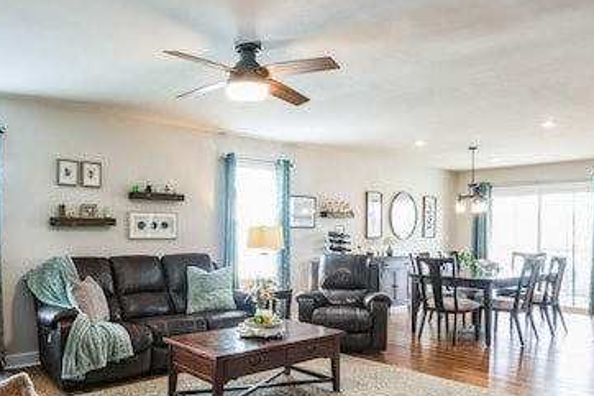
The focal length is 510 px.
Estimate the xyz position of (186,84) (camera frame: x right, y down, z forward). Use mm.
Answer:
(-969, -970, 4370)

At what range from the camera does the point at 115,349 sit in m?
3.96

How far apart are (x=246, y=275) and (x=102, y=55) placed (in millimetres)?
3827

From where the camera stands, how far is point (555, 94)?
485 cm

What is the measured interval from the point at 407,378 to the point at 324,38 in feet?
9.60

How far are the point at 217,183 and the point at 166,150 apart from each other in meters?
0.82

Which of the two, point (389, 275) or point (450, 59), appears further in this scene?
point (389, 275)

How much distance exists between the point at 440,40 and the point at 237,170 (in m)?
3.74

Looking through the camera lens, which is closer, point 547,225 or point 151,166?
point 151,166

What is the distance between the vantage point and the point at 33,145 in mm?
4787

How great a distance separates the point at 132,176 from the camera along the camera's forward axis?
18.1 feet

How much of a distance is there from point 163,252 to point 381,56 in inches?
133

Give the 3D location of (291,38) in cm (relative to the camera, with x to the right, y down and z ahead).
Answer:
(-5, -101, 333)

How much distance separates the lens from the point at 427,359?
17.3 ft

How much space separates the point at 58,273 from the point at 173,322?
3.85 ft

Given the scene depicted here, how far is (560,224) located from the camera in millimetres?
9374

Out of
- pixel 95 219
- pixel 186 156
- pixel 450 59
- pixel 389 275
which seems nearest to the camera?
pixel 450 59

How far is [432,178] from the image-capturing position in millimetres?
10263

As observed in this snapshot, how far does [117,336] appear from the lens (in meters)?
4.00

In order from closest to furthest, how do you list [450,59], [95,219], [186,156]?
[450,59] < [95,219] < [186,156]

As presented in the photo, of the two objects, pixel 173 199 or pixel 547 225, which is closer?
pixel 173 199

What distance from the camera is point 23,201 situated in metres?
4.69

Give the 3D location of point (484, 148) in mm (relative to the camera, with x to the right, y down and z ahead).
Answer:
(2731, -704, 7899)
